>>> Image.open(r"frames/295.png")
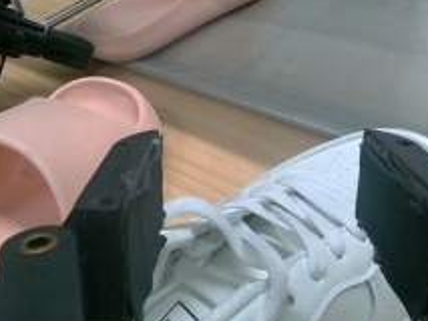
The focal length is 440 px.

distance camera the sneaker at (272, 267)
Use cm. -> 13.3
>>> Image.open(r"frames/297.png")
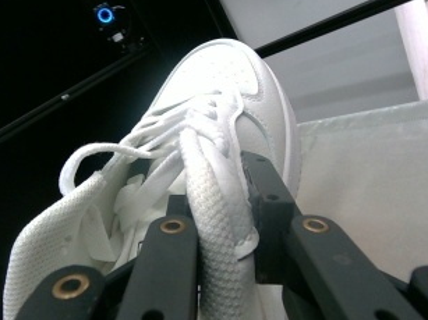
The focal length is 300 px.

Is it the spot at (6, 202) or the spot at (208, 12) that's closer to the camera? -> spot at (6, 202)
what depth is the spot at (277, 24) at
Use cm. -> 155.8
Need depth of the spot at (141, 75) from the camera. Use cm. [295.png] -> 40.1
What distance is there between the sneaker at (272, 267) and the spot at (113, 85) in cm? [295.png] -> 22.9
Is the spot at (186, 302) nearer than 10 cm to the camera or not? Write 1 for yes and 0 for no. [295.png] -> 0
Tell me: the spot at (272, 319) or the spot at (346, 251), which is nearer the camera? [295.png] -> spot at (272, 319)
